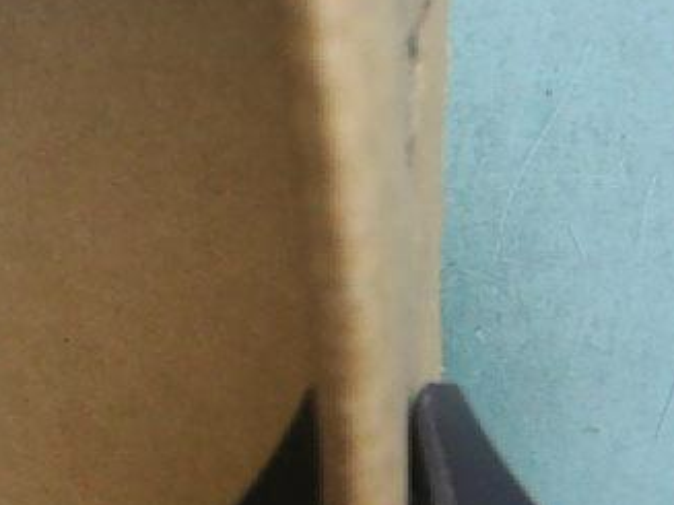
the depth at pixel <97, 155>?
Options: 175 millimetres | 267 millimetres
175 millimetres
farther from camera: pixel <31, 211> or pixel <526, 392>?
Options: pixel <526, 392> | pixel <31, 211>
pixel <526, 392>
Estimate how far from the lens pixel <42, 17> is.
Options: 167 millimetres | 59 millimetres | 99 millimetres
167 millimetres
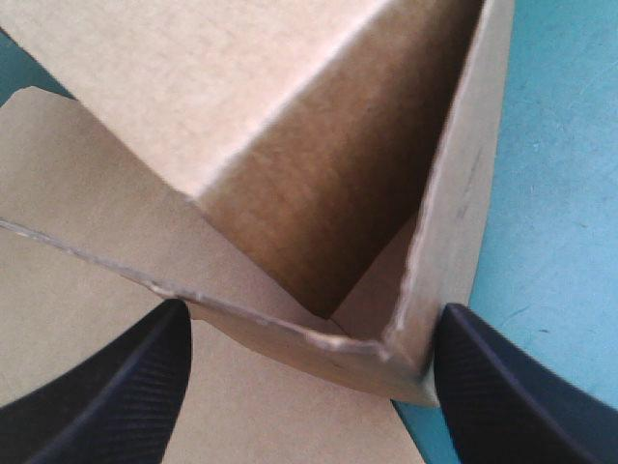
the depth at pixel <48, 176>?
Options: 371 millimetres | 179 millimetres
371 millimetres
farther from camera: pixel <583, 257> or pixel <162, 371>?
Options: pixel <583, 257> | pixel <162, 371>
pixel <583, 257>
Estimate how far from the lens pixel <124, 179> is.
Options: 160 millimetres | 344 millimetres
344 millimetres
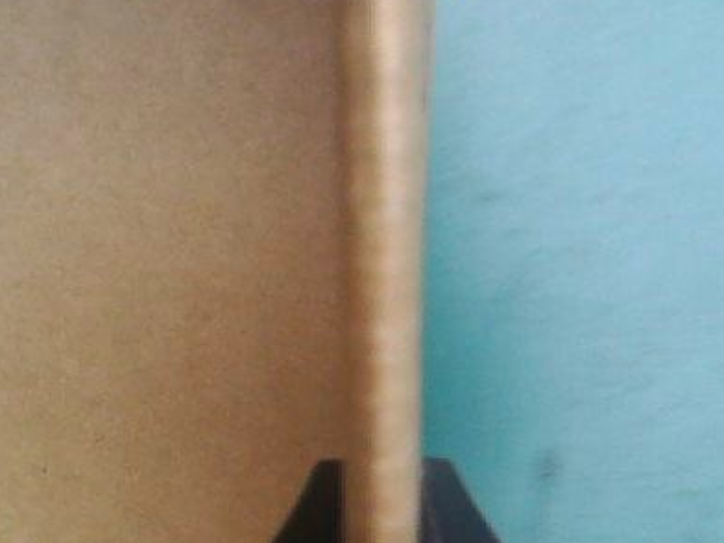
the depth at pixel <481, 248>?
Options: 33 millimetres | 128 millimetres | 252 millimetres | 65 millimetres
252 millimetres
Estimate how far from the lens pixel <652, 30> is.
Options: 78 millimetres | 246 millimetres | 138 millimetres | 44 millimetres
246 millimetres
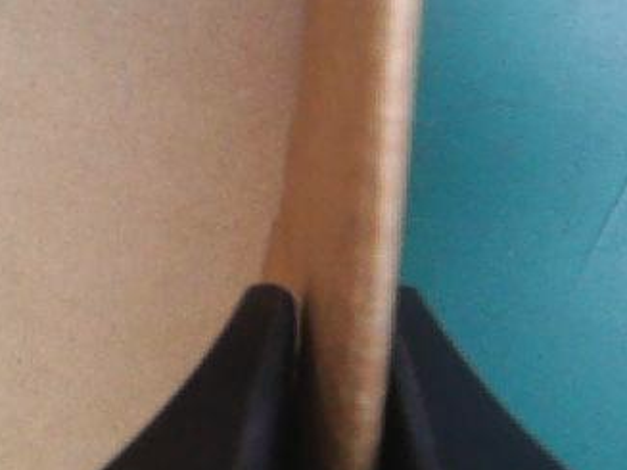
the depth at pixel <466, 221>?
Options: 96 millimetres | 183 millimetres
183 millimetres
Estimate how far from the lens pixel <175, 315> is.
Options: 498 millimetres | 195 millimetres | 312 millimetres
195 millimetres
